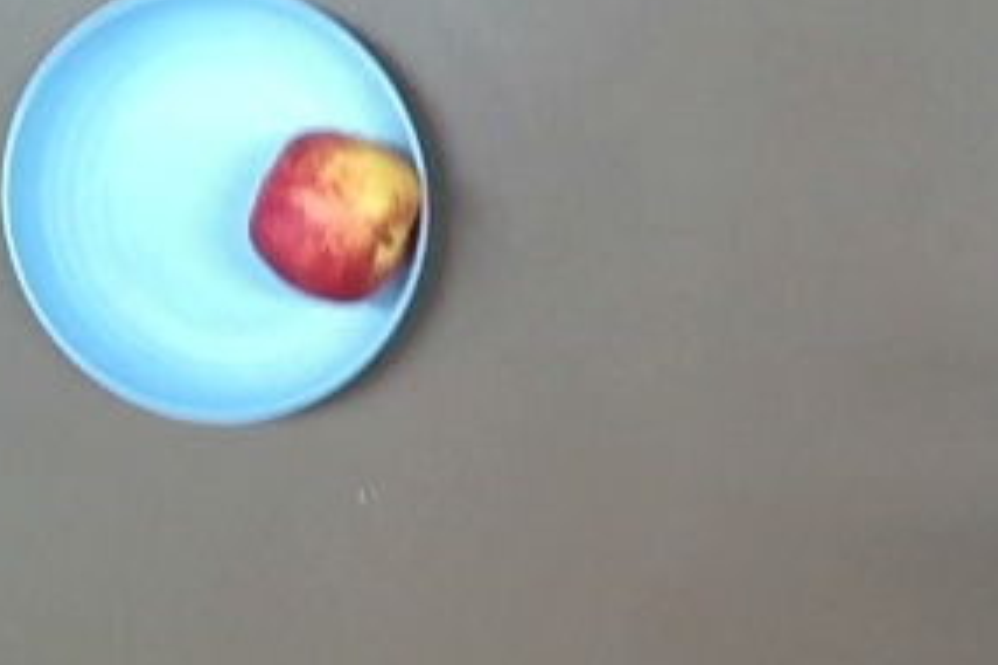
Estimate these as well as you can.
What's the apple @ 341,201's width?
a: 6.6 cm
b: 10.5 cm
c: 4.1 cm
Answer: a
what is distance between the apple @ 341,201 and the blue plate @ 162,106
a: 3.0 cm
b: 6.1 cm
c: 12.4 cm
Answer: c
